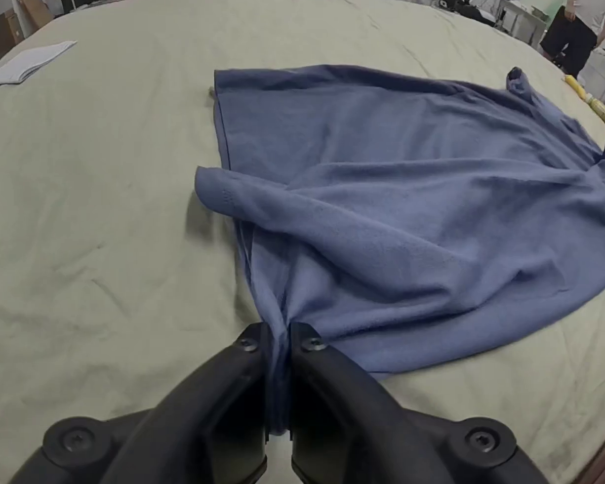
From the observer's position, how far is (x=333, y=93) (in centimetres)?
25.8

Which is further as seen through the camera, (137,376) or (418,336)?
(418,336)

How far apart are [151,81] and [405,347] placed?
34.7 cm

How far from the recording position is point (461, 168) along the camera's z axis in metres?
0.222

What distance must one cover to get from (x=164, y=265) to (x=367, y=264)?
121 millimetres

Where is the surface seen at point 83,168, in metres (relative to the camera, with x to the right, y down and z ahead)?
(-0.180, -0.056, 0.178)

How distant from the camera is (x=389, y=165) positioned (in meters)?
0.212

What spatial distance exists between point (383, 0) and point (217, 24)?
614 millimetres

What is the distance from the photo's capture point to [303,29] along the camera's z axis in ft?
1.215

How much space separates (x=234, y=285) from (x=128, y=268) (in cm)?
6.7

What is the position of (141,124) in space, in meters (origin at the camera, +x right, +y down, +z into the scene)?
(-0.146, -0.104, 0.211)

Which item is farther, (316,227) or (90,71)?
(90,71)

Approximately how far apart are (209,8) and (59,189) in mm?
514

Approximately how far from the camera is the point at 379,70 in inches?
10.79

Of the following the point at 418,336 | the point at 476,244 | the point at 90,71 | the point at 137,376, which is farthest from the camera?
the point at 90,71

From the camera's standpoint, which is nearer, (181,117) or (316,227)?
(316,227)

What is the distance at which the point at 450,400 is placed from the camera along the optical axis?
13.6 centimetres

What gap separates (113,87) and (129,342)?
11.31 inches

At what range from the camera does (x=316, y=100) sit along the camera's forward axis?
0.249 m

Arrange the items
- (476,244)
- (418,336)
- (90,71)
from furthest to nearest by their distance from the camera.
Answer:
(90,71) > (476,244) > (418,336)

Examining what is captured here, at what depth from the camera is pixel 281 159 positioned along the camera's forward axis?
20.6 cm

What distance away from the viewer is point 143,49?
0.295 metres

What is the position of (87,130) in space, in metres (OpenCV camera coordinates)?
(-0.206, -0.102, 0.200)
